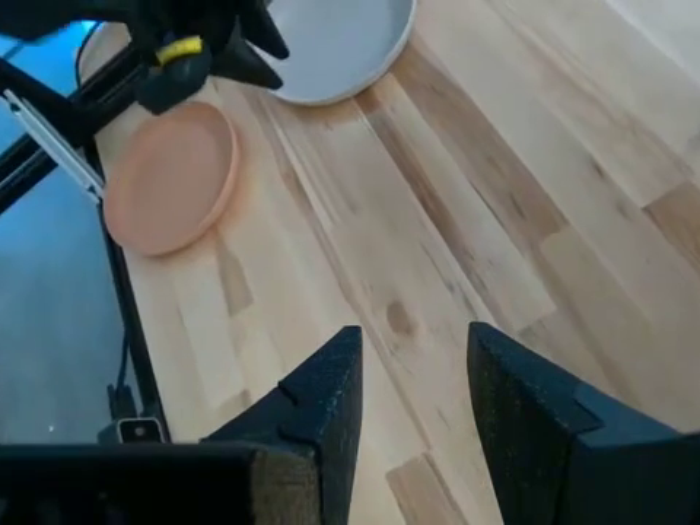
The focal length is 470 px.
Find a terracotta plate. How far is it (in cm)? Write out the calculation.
Position in the image: (172, 174)
Opposite edges: (129, 248), (217, 109)
Size in pixels = √((217 − 129)² + (248 − 109)²) = 165 px
True size ≈ 18.5 cm
Distance = focal length × true size / size in pixels = 470 × 18.5 / 165 = 52.7 cm
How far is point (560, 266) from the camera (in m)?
0.356
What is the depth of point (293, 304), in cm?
43.6
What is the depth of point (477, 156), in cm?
40.7
